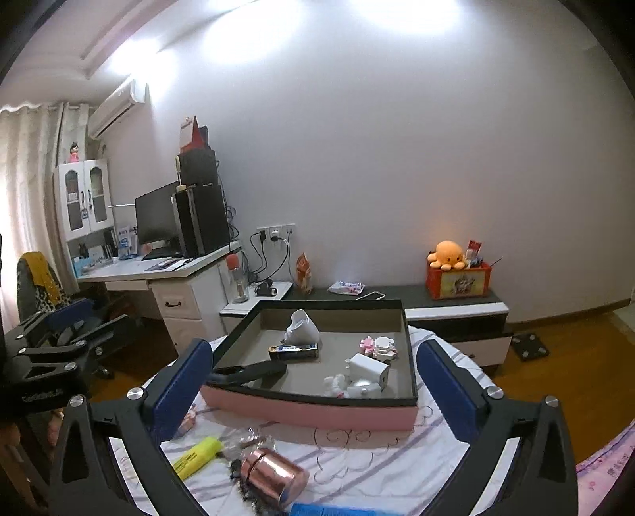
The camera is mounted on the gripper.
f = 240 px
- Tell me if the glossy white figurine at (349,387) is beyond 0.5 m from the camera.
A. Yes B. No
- B. No
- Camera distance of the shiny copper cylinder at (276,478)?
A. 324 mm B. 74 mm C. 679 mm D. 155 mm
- D. 155 mm
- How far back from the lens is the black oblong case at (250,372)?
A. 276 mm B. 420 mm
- A. 276 mm
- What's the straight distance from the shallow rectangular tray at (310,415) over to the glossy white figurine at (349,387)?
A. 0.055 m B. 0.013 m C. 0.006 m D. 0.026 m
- A. 0.055 m
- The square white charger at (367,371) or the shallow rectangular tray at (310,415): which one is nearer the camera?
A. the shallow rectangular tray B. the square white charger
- A. the shallow rectangular tray
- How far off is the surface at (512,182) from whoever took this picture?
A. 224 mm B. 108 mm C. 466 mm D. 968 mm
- D. 968 mm
